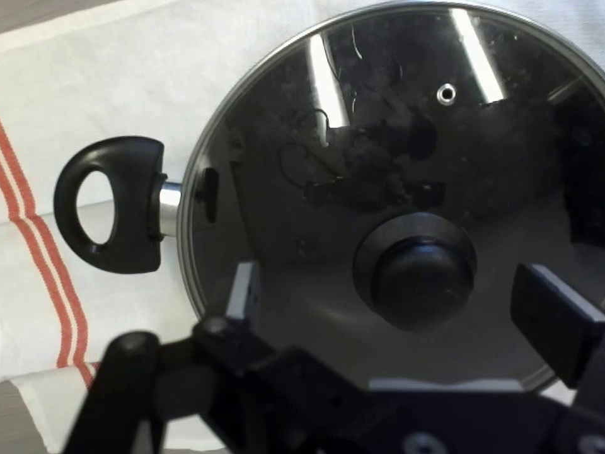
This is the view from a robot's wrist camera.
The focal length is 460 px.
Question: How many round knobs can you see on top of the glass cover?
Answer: There is one round knob.

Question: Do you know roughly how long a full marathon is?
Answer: About 42 kilometres

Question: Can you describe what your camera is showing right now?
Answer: A dark pan with a glass lid and a black loop handle sits on a white cloth with red stripes, with parts of my black gripper in the foreground.

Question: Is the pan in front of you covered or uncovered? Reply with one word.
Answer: Covered

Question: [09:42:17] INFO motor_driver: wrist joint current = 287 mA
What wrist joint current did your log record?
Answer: The log recorded a wrist joint current of 287 mA.

Question: Which is closer to the camera if you compare the surface at (320, 127) and the surface at (476, 434)?
Answer: The surface at (476, 434).

